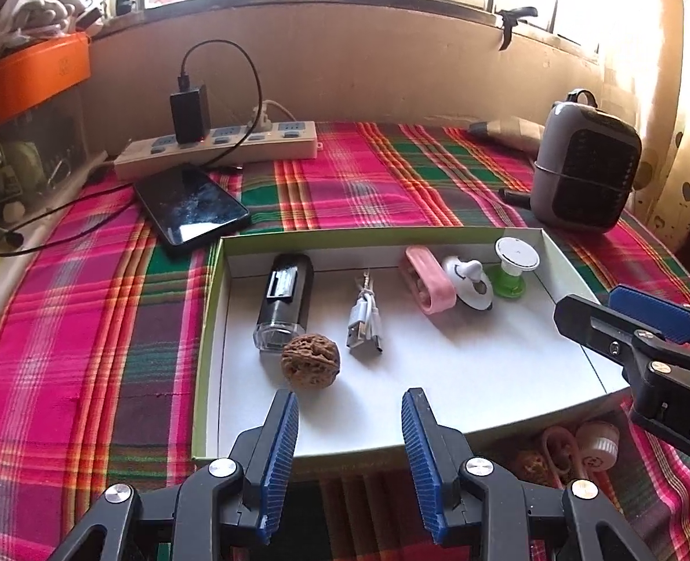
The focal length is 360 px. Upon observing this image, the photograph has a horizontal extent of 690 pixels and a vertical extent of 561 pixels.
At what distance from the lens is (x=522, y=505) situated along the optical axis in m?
0.06

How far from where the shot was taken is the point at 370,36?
0.46 meters

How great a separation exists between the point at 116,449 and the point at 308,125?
0.41 metres

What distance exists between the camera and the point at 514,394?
7.28 inches

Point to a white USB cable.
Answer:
(364, 321)

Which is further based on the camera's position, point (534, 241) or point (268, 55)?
point (268, 55)

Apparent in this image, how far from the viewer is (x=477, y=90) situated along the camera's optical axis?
0.54 meters

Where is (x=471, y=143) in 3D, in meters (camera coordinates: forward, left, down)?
(0.500, -0.193, -0.215)

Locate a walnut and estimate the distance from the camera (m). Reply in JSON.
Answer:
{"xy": [308, 362], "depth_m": 0.170}

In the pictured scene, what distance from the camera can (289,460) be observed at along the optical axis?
3.74 inches

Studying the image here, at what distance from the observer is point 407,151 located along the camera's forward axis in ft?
1.46

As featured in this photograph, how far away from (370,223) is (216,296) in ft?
0.51

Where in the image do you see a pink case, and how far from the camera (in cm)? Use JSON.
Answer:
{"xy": [428, 287], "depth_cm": 21.6}

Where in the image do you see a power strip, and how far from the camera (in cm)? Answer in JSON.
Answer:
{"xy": [218, 145], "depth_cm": 37.9}

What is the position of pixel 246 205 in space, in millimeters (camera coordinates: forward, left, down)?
(319, 91, -70)

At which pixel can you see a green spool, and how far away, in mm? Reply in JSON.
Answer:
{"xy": [512, 275], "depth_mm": 237}

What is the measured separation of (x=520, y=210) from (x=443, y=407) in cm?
25.7

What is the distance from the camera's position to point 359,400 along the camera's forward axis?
7.11 inches

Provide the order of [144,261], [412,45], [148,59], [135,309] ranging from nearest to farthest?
[135,309] < [144,261] < [148,59] < [412,45]

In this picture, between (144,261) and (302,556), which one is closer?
(302,556)

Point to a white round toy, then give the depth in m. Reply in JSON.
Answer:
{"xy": [471, 282], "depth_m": 0.222}

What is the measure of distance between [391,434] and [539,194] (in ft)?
0.92

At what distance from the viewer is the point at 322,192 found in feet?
1.10
